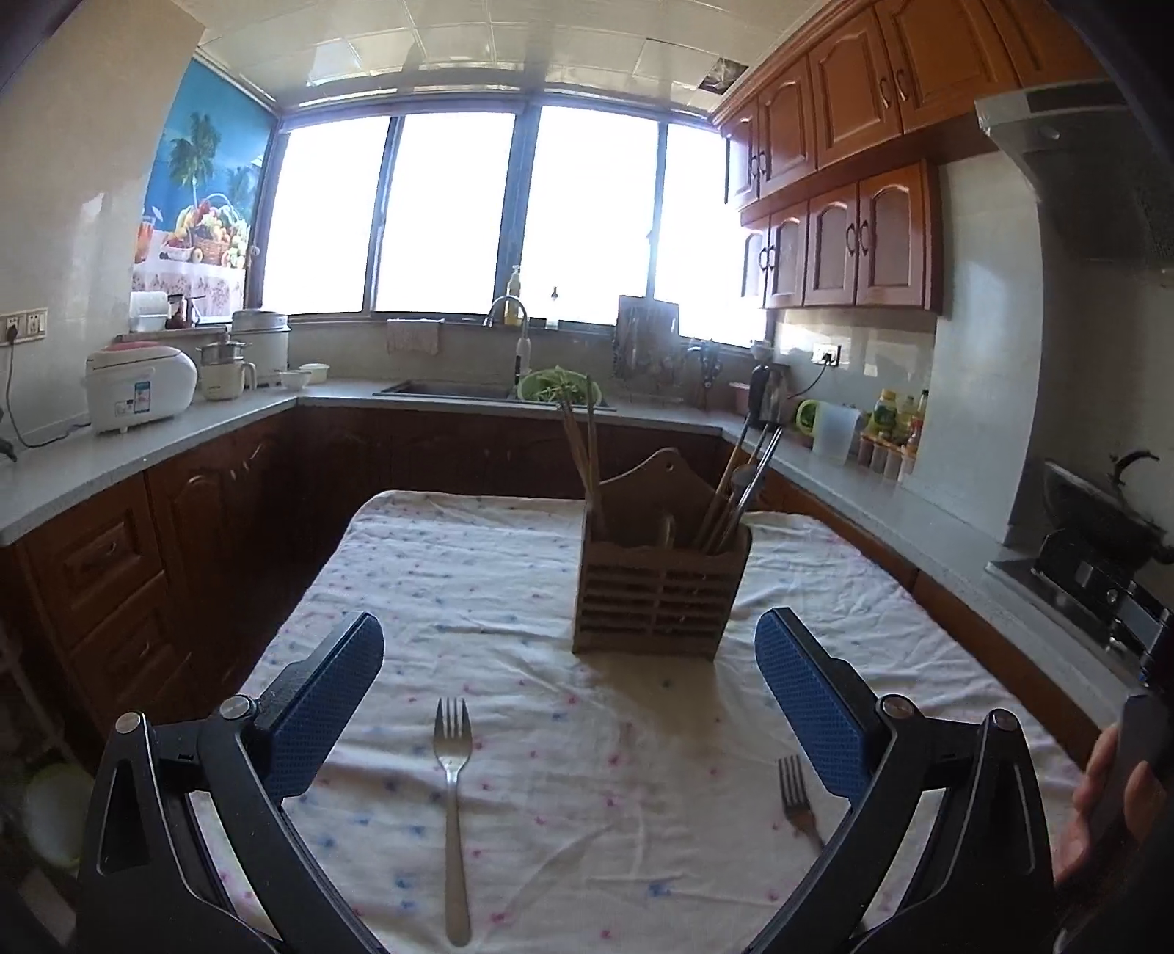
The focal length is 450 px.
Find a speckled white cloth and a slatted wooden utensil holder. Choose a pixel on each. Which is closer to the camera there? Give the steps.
Speckled white cloth: at (621, 809), depth ≈ 23.8 cm
Slatted wooden utensil holder: at (654, 597), depth ≈ 38.0 cm
Depths: 23.8 < 38.0
Closer to the camera: speckled white cloth
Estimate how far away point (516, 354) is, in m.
1.813
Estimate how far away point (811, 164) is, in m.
1.003
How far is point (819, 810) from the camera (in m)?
0.220
